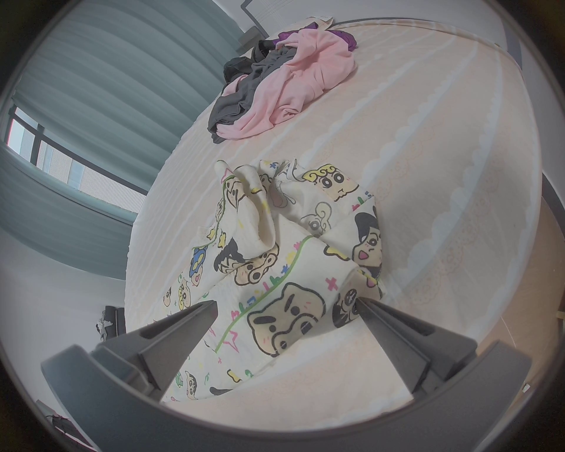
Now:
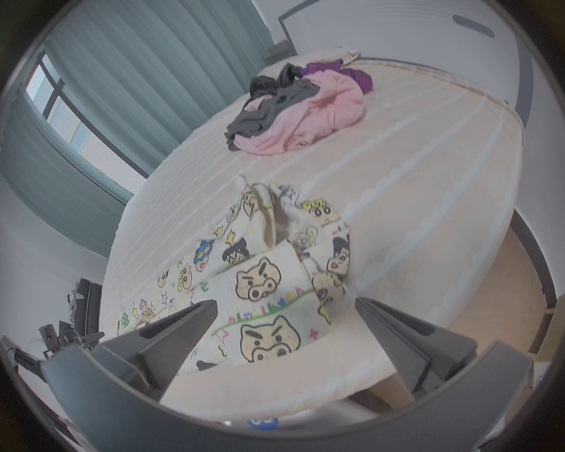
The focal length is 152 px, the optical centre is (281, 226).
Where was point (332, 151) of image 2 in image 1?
[328, 111]
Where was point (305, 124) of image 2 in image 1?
[289, 89]
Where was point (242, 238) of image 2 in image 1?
[232, 239]
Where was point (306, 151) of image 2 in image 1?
[298, 119]
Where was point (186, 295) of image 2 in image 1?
hidden
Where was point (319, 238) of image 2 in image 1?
[334, 217]
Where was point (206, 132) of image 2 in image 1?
[193, 135]
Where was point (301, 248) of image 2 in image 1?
[312, 235]
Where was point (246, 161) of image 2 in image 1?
[233, 149]
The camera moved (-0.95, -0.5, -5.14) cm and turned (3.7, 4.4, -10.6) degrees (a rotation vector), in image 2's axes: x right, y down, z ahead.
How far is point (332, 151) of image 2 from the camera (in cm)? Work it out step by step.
In image 1: (328, 111)
Lens distortion: too large to triangulate
Depth ~ 24.7 cm
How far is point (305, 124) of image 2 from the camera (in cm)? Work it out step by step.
In image 1: (289, 89)
Lens distortion: too large to triangulate
Depth ~ 25.7 cm
